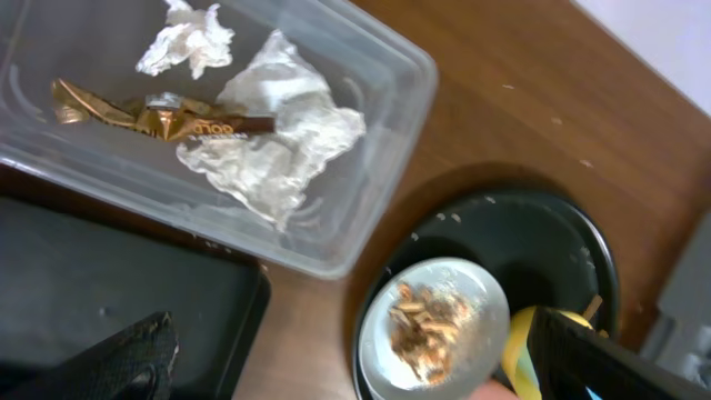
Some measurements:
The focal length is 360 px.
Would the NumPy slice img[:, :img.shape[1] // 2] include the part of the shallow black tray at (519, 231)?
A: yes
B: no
B
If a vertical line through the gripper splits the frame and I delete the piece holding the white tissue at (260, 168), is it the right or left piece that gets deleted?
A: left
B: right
A
